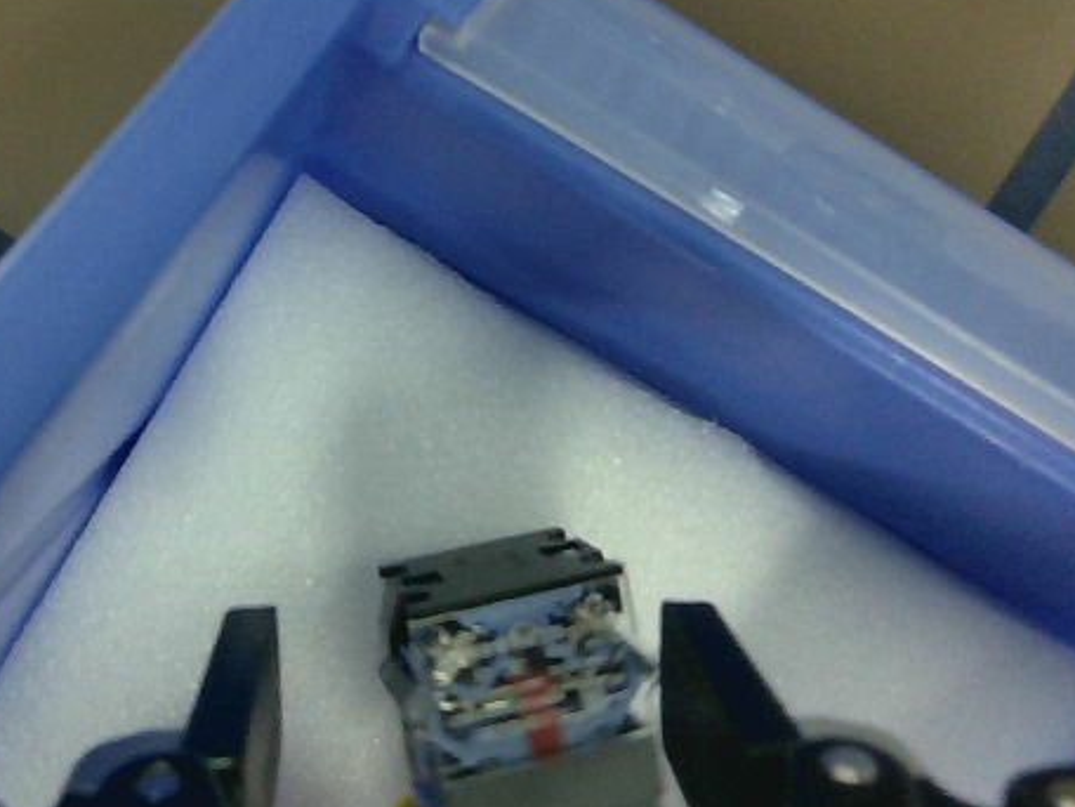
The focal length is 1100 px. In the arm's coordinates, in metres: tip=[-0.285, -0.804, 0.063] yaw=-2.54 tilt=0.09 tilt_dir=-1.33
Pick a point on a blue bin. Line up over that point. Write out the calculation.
Blue bin: at (425, 55)
Where the gripper would land: (462, 641)
Gap right in the picture ≈ -0.005 m
Gap up in the picture ≈ 0.086 m
Picture right, in the arm's axes = (cos(yaw), sin(yaw)) = (cos(-2.54), sin(-2.54)) = (-0.824, -0.566)
Picture up, in the arm's axes = (-sin(yaw), cos(yaw)) = (0.566, -0.824)
Move = gap right × picture right + gap up × picture up = -0.005 × (-0.824, -0.566) + 0.086 × (0.566, -0.824) = (0.053, -0.068) m
Goal = tip + move = (-0.285, -0.804) + (0.053, -0.068) = (-0.232, -0.872) m
Distance to move = √(0.053² + (-0.068)²) = 0.086 m
Already lined up (within 0.02 m)? 0.086 ≥ 0.02, so no
